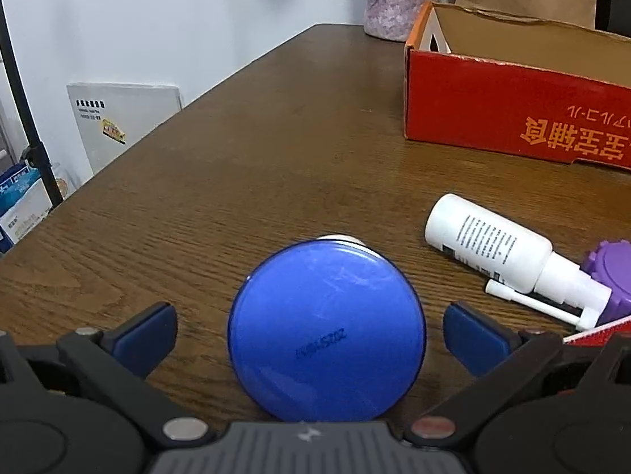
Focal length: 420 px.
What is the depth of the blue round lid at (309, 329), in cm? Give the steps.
Actual size ≈ 6.3 cm
Edge pixels: (228, 329), (425, 329)
Size in the image = 425 − 228 = 197 px
Distance from the camera = focal length × actual size / size in the image = 420 × 6.3 / 197 = 13.4 cm
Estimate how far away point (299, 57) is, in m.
0.489
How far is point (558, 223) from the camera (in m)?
0.223
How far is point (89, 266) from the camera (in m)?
0.214
